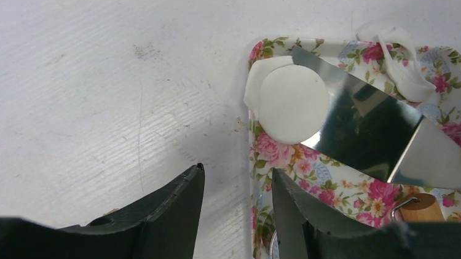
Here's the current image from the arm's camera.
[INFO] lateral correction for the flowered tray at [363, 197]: right
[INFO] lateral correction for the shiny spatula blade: right
